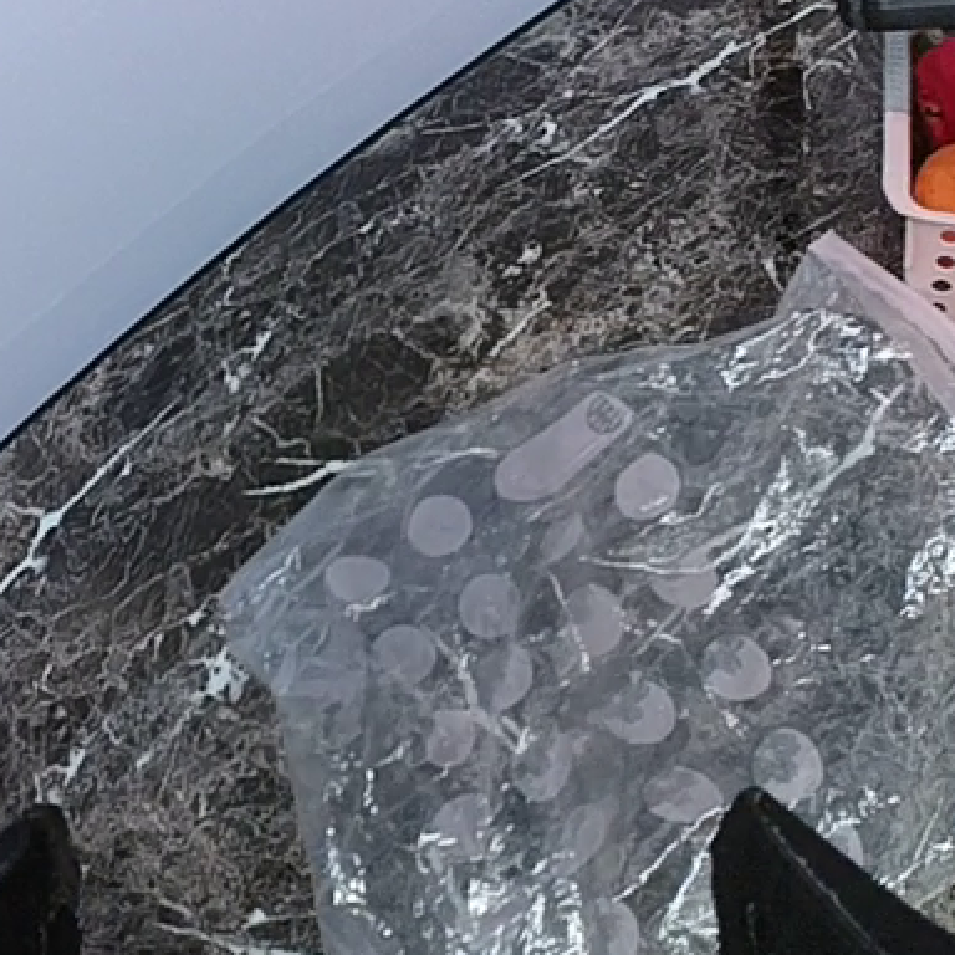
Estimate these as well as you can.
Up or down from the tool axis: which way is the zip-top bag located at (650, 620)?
down

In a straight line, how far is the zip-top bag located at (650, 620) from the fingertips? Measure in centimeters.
24.4 cm

